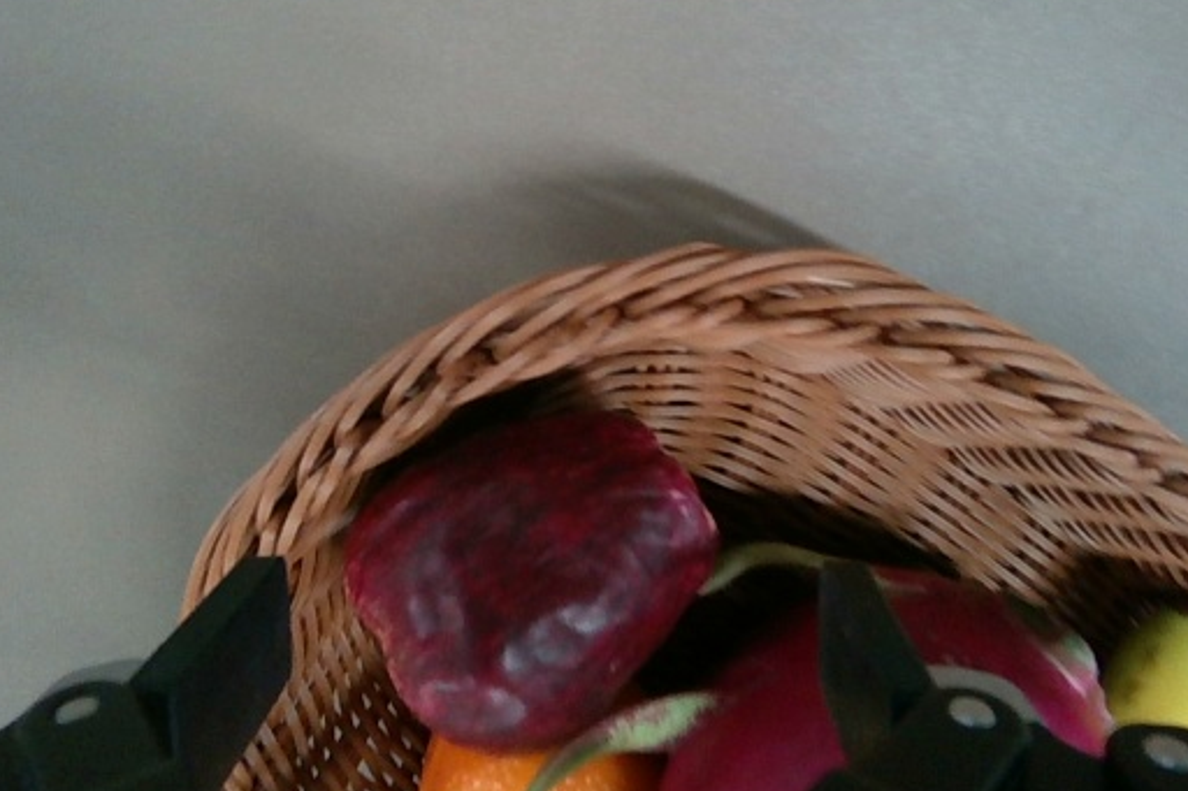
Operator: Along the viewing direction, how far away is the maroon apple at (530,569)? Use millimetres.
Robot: 183 mm
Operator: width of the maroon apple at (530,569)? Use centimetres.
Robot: 7.5 cm
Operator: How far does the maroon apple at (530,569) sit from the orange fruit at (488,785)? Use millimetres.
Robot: 68 mm
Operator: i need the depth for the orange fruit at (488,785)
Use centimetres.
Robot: 21.1 cm
